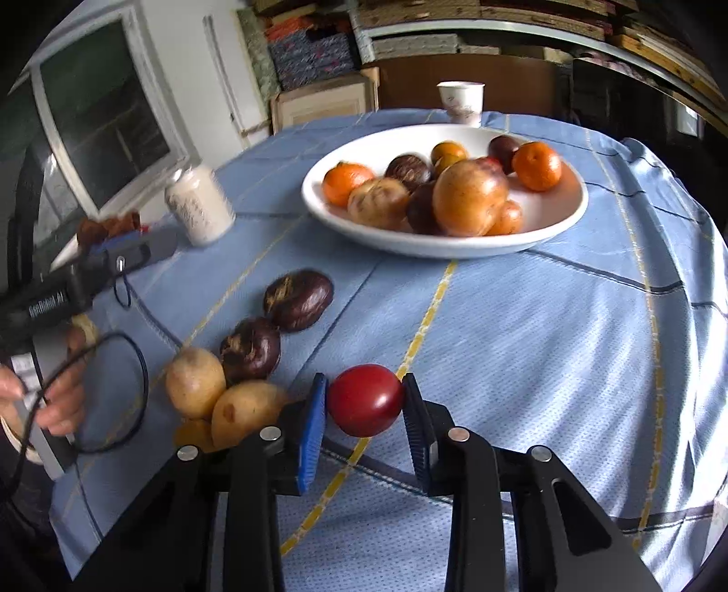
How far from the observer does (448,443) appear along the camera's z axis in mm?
73

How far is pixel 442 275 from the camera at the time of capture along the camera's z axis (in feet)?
0.579

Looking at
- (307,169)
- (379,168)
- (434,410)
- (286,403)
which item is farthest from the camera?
(307,169)

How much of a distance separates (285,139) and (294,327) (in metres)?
0.557

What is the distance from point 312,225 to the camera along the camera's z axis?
0.248 metres

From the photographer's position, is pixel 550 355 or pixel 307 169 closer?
pixel 550 355

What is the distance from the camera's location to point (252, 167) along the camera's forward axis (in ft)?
1.431

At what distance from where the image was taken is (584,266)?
0.516 feet

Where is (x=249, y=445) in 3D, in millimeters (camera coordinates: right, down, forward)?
(-34, 39, 70)

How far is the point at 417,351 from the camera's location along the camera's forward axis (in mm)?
148

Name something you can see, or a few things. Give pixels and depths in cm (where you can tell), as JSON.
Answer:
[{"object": "white bowl", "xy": [560, 219]}, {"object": "red tomato", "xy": [365, 400], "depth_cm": 10.5}]

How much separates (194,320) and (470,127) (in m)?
0.370

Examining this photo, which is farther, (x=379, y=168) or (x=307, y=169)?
(x=307, y=169)

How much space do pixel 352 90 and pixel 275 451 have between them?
1441mm

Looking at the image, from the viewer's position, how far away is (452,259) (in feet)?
0.599

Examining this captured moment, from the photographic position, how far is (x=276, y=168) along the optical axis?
39.9cm

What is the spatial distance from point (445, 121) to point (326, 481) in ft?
1.807

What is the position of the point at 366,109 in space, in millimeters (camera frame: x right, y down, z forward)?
(-1, -941, 1069)
